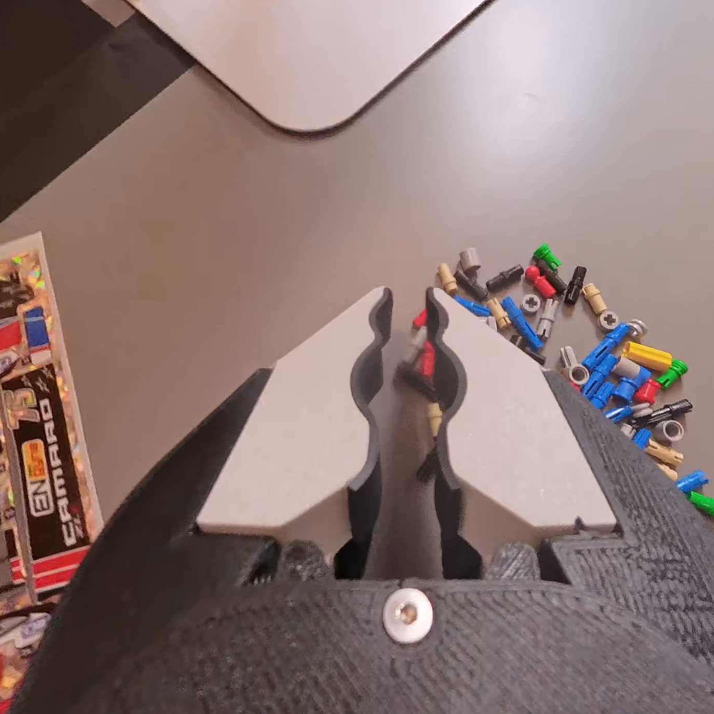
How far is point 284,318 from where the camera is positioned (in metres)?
0.178

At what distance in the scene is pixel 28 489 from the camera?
17.8 cm

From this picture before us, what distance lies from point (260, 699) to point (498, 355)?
0.075 m

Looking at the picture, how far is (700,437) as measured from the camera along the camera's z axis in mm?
144

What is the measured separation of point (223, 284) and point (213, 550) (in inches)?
5.40

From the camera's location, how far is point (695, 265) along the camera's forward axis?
0.511 feet

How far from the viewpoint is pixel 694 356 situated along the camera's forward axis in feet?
0.491

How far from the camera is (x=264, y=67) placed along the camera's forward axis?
0.200 m

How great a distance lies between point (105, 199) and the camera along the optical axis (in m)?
0.201

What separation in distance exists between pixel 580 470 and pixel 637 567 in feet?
0.055

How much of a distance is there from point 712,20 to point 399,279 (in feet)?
0.684

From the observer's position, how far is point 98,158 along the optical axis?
0.206 m

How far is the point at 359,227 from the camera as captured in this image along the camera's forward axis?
0.181 metres

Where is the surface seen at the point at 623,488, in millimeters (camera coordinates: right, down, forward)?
(45, 22, 66)

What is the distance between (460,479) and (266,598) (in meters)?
0.034

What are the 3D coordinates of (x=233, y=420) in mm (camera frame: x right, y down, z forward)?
(-23, 12, 87)

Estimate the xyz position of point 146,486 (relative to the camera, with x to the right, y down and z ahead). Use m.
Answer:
(-0.034, 0.021, 0.076)
